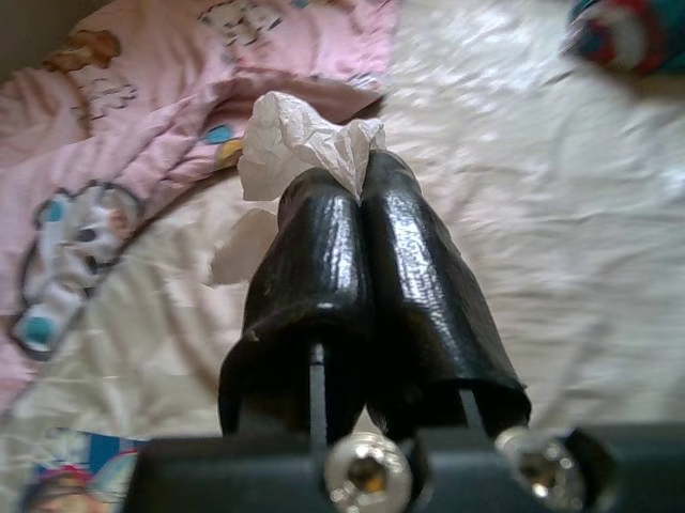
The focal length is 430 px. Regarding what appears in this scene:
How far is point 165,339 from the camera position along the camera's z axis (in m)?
0.427

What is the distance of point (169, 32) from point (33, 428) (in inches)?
28.92

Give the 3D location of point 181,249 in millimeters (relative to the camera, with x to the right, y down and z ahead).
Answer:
(-186, -4, 499)

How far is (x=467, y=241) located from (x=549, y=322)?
12.9 centimetres

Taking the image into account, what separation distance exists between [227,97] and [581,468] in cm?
62.7

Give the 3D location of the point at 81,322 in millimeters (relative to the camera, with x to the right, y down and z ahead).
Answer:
(-267, 72, 441)

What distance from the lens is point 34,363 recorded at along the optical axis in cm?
40.8

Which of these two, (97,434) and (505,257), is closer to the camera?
(97,434)

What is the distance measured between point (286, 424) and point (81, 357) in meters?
0.428

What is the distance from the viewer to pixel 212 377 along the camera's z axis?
15.78 inches

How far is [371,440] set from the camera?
55mm

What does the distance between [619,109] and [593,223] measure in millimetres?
268

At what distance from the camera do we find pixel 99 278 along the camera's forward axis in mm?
465

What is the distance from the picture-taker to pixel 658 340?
0.420 m

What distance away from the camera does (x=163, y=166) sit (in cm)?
52.6

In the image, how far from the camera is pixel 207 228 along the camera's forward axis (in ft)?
1.710

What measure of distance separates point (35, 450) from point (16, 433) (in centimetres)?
3.0

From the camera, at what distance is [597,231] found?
1.681ft

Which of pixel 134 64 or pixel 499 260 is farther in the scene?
pixel 134 64

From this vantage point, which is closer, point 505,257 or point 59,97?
point 505,257

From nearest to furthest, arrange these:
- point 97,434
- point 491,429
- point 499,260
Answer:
point 491,429 < point 97,434 < point 499,260

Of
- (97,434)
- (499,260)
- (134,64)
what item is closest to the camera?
(97,434)

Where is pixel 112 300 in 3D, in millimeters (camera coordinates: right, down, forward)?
(-244, 52, 457)
